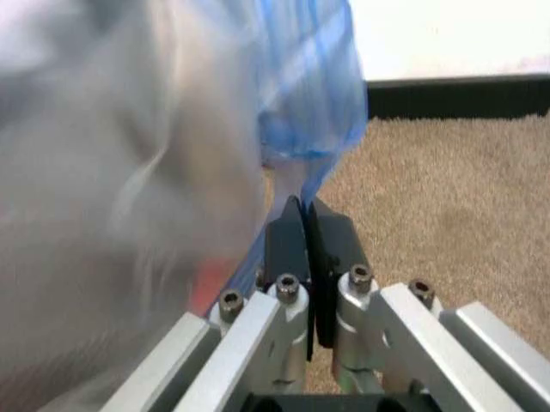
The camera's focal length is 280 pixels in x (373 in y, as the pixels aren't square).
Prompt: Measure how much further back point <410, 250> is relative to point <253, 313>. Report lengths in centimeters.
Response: 25 cm

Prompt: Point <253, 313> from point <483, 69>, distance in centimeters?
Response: 45 cm

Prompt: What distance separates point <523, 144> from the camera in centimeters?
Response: 38 cm

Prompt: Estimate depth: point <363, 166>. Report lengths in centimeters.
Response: 39 cm

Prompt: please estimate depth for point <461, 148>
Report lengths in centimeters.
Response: 39 cm

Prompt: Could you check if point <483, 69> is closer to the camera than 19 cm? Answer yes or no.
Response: No

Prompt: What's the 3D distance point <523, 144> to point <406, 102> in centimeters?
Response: 16 cm

